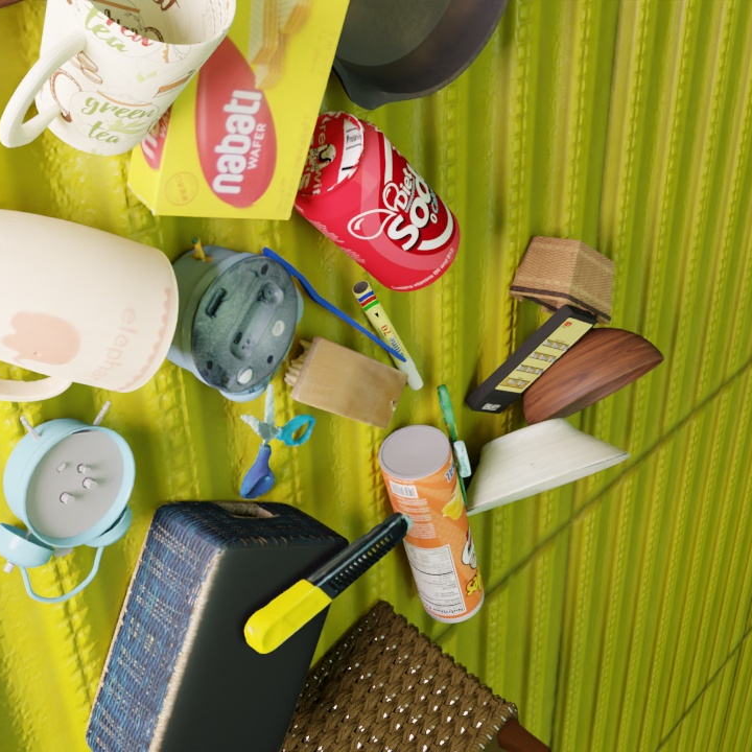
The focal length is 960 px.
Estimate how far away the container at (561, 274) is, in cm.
91.8
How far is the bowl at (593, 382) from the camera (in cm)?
95.9
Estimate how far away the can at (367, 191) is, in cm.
66.3
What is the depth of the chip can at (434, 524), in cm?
87.5
